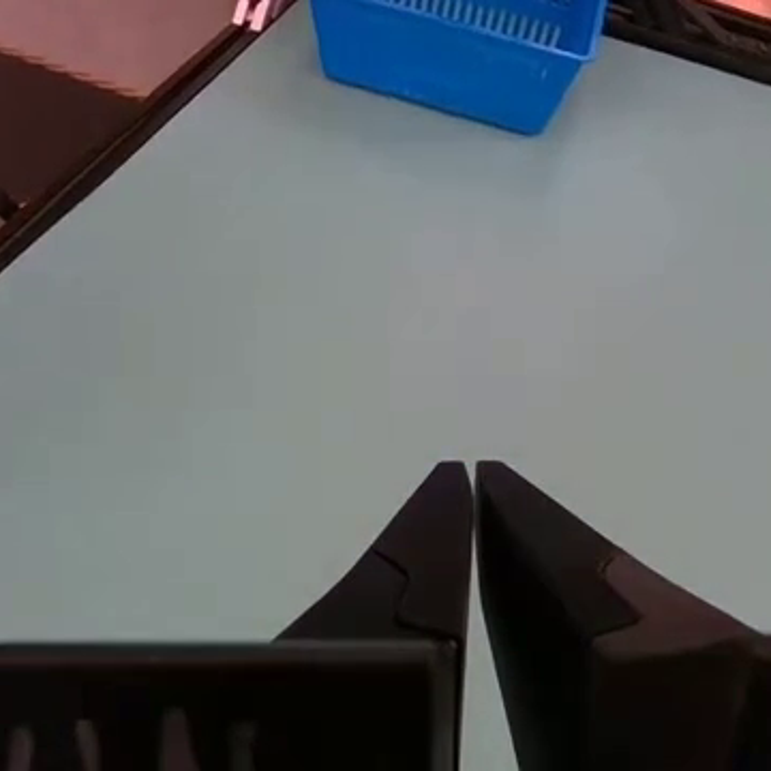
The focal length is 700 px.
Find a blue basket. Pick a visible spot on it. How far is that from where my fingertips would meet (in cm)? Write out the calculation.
Where the fingertips would meet: pixel (494, 503), depth ≈ 10.9 cm
Blue basket: pixel (474, 56), depth ≈ 34.3 cm
Forward = object depth - fingertip depth = 34.3 - 10.9 = 23.4 cm
Right of the fingertips ≈ 1.3 cm
Down from the fingertips ≈ -17.9 cm
Distance = √(forward² + right² + down²) = √(23.4² + 1.3² + (-17.9)²) = 29.5 cm
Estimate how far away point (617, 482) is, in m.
0.264
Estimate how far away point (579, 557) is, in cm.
7.5
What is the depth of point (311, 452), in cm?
25.2
